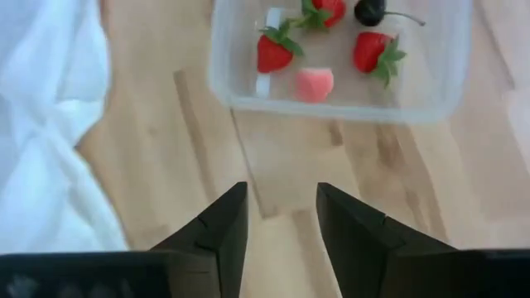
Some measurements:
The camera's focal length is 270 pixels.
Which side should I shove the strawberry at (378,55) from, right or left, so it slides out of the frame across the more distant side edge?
right
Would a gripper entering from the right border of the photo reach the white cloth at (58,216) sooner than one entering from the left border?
no
